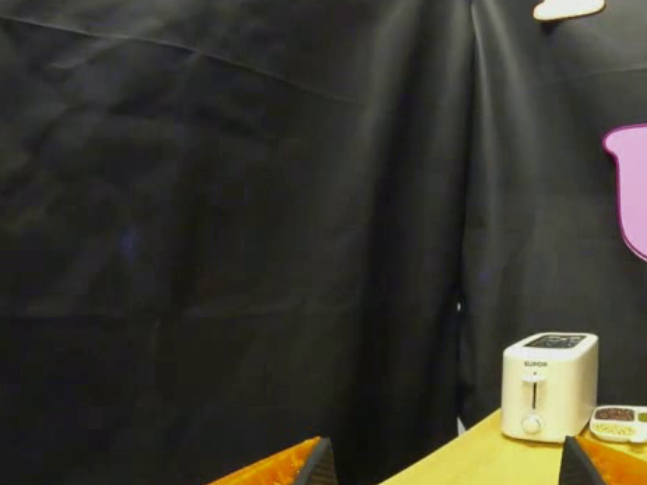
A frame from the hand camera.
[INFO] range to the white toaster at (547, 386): 53.3 cm
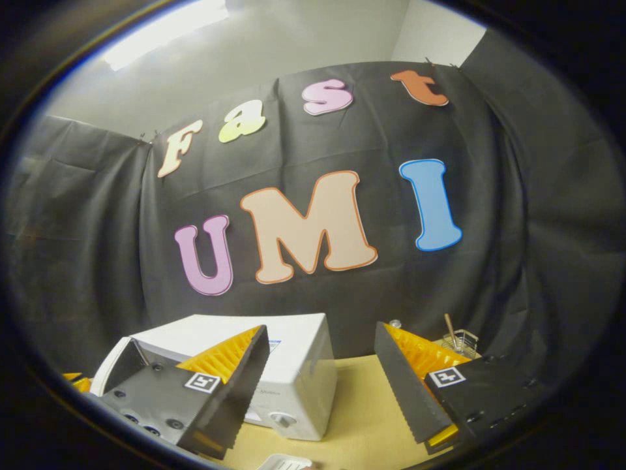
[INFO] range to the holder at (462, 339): 37.9 cm
